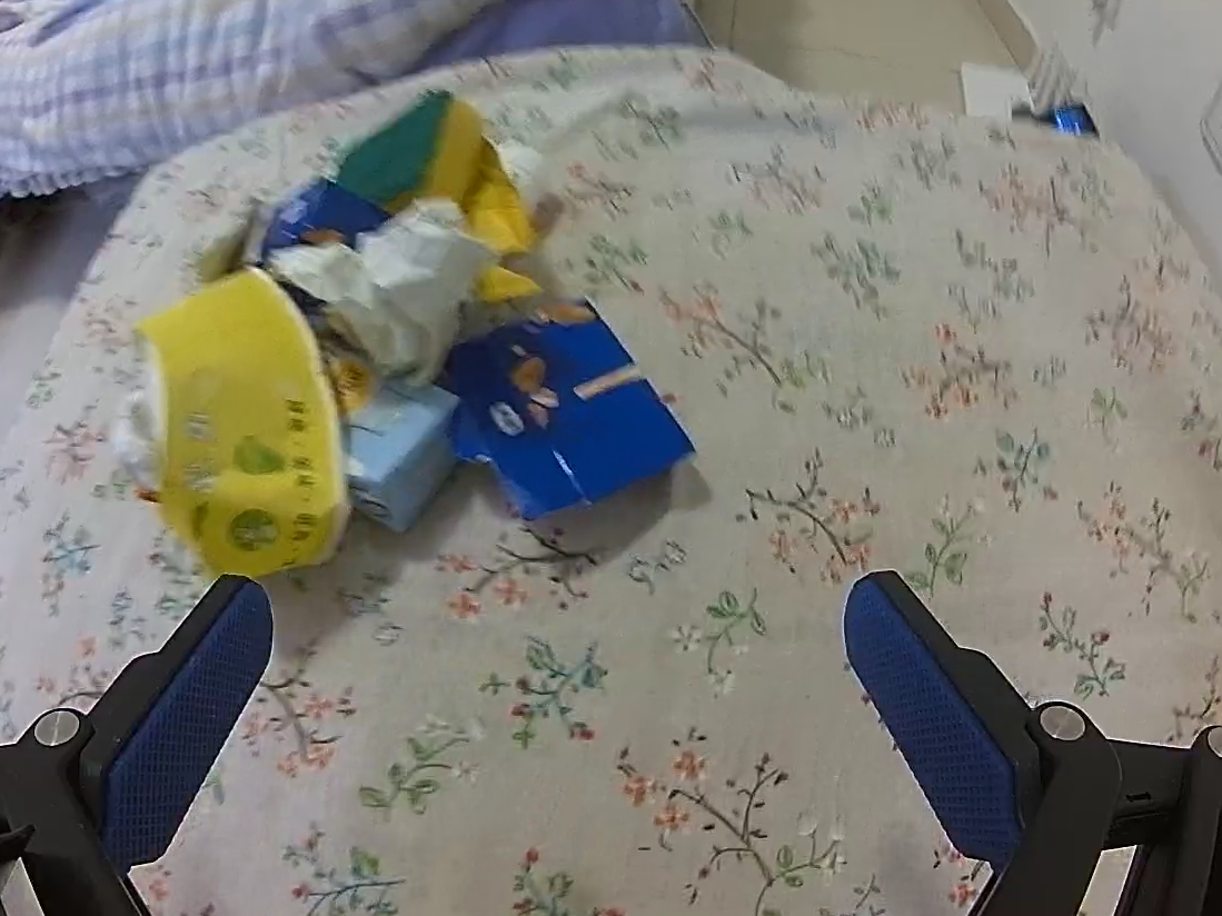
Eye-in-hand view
Can you tell whether the blue packet at 560,411 is broader than 0.04 m? Write 1 for yes and 0 for no. 1
whats closer to the camera the blue packet at 560,411 or the floral cloth The floral cloth is closer to the camera.
